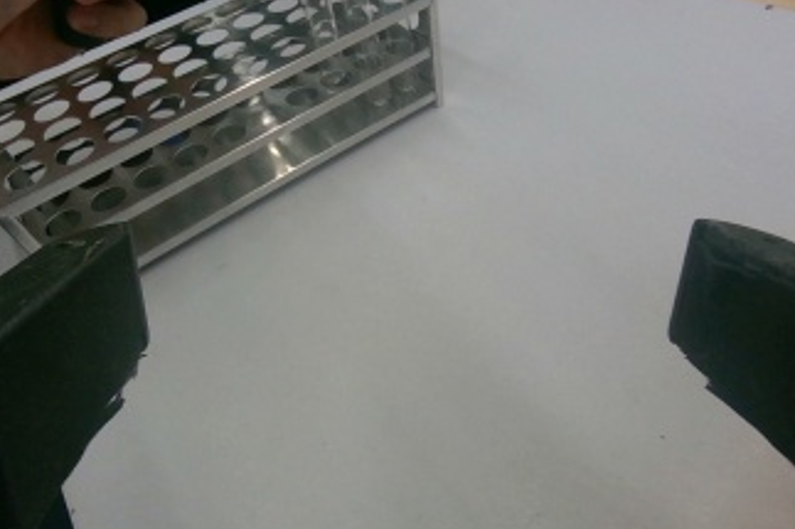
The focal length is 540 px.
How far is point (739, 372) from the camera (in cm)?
7.6
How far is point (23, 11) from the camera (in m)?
0.257
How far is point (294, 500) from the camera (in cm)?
19.6
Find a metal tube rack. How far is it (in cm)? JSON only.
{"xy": [153, 139], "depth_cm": 24.7}
